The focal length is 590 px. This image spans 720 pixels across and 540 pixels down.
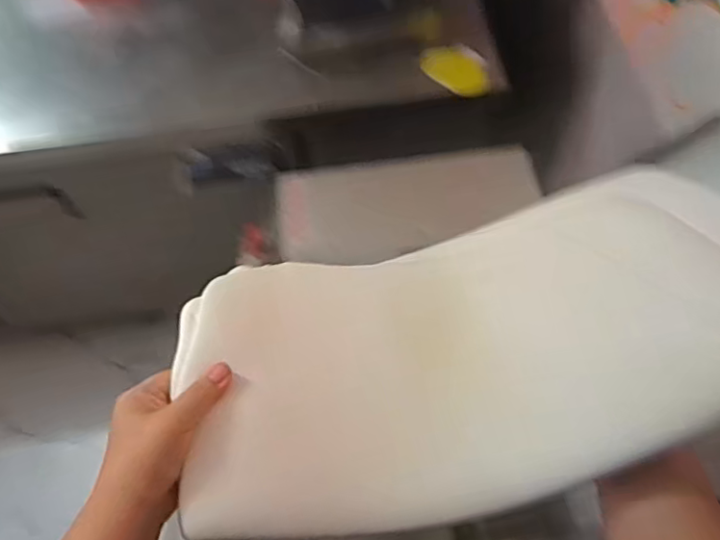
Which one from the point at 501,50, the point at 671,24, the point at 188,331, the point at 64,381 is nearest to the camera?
the point at 188,331

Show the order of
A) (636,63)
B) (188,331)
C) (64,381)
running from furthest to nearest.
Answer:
(64,381), (636,63), (188,331)

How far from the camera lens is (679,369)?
406 millimetres

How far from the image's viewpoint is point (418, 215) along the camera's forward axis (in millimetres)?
765

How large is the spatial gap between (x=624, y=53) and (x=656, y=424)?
65.0 centimetres

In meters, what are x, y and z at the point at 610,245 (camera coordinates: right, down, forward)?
(0.196, -0.018, 0.457)

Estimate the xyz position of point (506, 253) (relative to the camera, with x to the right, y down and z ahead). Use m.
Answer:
(0.128, -0.014, 0.514)

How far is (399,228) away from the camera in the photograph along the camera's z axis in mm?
769

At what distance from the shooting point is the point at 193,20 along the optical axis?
1.155 m

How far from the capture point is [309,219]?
0.772m

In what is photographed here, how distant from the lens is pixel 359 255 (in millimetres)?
766

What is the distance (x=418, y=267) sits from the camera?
0.541 m

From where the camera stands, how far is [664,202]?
1.420 feet

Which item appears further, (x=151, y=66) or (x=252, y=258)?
(x=151, y=66)

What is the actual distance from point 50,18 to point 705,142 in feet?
3.631

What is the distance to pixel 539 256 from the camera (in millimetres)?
499

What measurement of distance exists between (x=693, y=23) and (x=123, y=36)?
0.951 meters

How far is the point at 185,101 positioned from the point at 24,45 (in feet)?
1.002

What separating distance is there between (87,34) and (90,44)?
1.8 centimetres

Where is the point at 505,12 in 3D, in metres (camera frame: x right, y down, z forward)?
(0.303, -0.531, 1.249)

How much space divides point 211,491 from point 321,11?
83.1 centimetres

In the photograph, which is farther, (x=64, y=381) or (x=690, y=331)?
(x=64, y=381)

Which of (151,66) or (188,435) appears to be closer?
(188,435)
